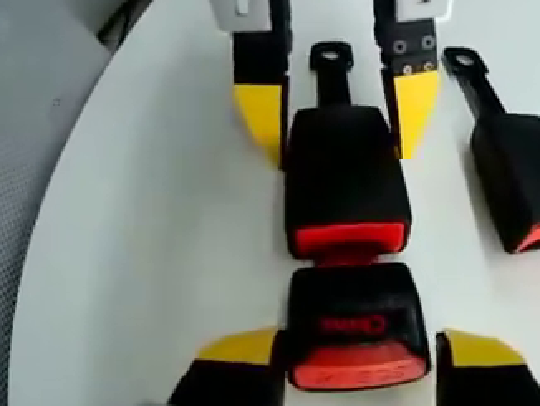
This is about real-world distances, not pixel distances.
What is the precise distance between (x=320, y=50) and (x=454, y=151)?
4.53 inches

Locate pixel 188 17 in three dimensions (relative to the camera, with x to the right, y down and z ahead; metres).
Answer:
(-0.083, -0.167, 0.285)

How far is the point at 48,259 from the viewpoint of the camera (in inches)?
7.00

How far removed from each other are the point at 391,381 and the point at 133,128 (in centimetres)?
20.5

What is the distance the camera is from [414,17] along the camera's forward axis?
116 mm

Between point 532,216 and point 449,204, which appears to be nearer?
point 532,216

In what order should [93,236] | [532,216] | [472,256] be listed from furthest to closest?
[93,236]
[472,256]
[532,216]

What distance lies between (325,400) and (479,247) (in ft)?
0.33

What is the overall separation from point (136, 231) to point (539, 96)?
0.27 metres

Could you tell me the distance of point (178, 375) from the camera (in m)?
0.14

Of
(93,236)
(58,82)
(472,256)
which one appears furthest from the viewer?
(58,82)

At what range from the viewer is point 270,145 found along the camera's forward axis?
0.548 ft

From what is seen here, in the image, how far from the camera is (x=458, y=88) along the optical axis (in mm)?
194

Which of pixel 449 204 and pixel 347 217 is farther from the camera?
pixel 449 204

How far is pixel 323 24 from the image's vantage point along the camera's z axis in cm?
24.9

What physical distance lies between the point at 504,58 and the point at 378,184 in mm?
180

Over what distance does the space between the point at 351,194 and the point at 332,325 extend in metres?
0.05

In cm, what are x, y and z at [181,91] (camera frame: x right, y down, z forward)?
(-6.4, -7.4, 22.8)

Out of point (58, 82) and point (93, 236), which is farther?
point (58, 82)

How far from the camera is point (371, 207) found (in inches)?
5.18

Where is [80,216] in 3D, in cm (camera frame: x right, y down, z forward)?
(-11.6, 1.0, 18.9)

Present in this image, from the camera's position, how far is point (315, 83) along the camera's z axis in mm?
213

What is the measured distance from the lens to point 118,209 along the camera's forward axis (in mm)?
187
